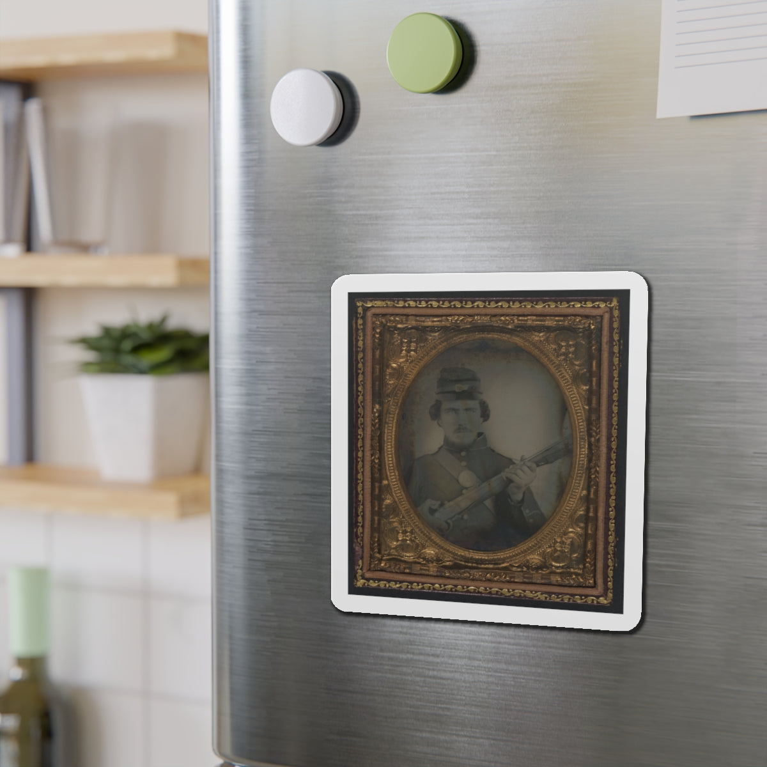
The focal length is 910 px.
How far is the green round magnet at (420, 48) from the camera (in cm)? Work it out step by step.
Endpoints: (424, 12), (424, 93)
True size ~ 4.4 cm
Size in pixels = 93 - 12 = 81 px
Depth = focal length * true size / size in pixels = 910 * 4.4 / 81 = 49.4 cm
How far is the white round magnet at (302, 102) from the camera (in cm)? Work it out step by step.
Endpoints: (306, 68), (306, 146)
True size ~ 4.4 cm
Size in pixels = 146 - 68 = 78 px
Depth = focal length * true size / size in pixels = 910 * 4.4 / 78 = 51.3 cm
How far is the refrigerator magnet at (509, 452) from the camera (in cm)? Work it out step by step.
Endpoints: (489, 273), (489, 622)
True size ~ 19.3 cm
Size in pixels = 622 - 273 = 349 px
Depth = focal length * true size / size in pixels = 910 * 19.3 / 349 = 50.3 cm
